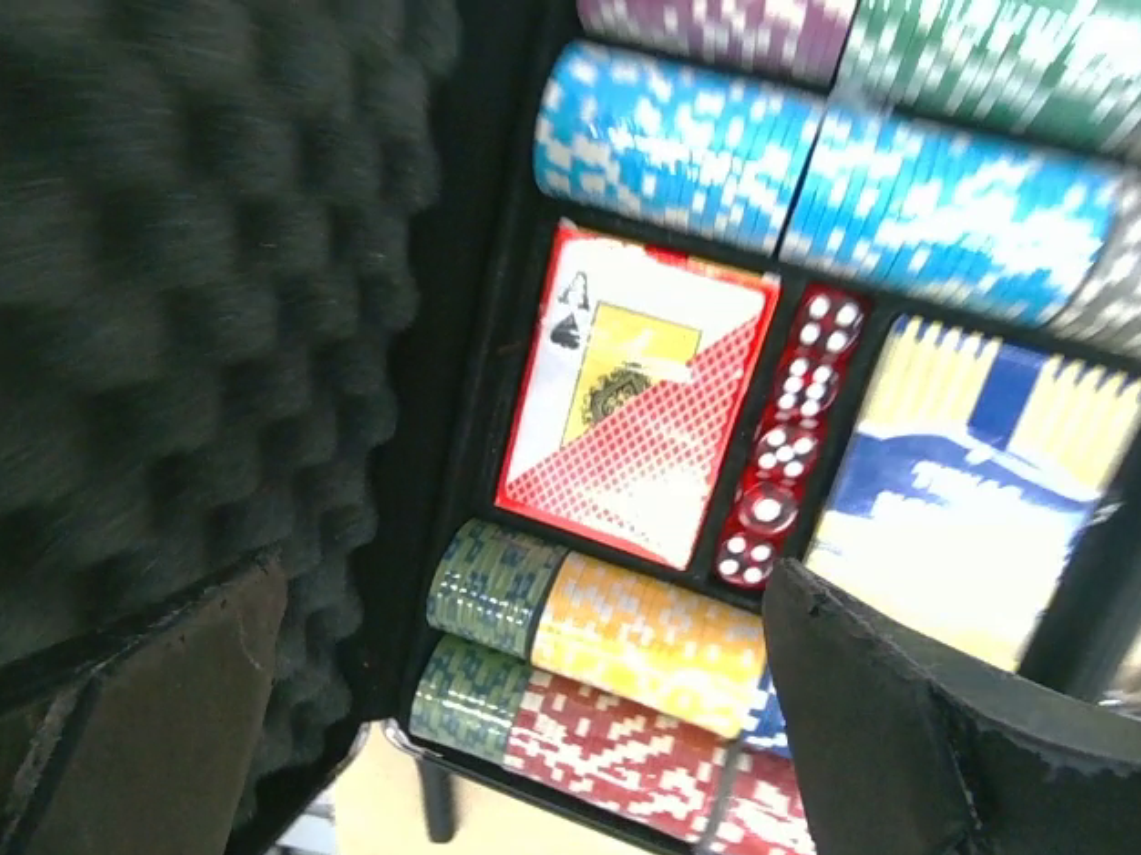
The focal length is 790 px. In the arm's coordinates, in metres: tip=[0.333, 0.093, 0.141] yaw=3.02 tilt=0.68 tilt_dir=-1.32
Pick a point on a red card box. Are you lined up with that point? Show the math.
Red card box: at (635, 420)
Spot straight below the gripper: (623, 459)
Gap right in the image ≈ 0.004 m
Gap up in the image ≈ 0.013 m
Image right, in the arm's axes = (cos(yaw), sin(yaw)) = (cos(3.02), sin(3.02)) = (-0.993, 0.121)
Image up, in the arm's axes = (-sin(yaw), cos(yaw)) = (-0.121, -0.993)
Move = gap right × image right + gap up × image up = 0.004 × (-0.993, 0.121) + 0.013 × (-0.121, -0.993) = (-0.006, -0.012) m
Target = tip + move = (0.333, 0.093) + (-0.006, -0.012) = (0.327, 0.081) m
Length of the move = √((-0.006)² + (-0.012)²) = 0.013 m
Lined up (within 0.02 m)? 0.013 < 0.02, so yes
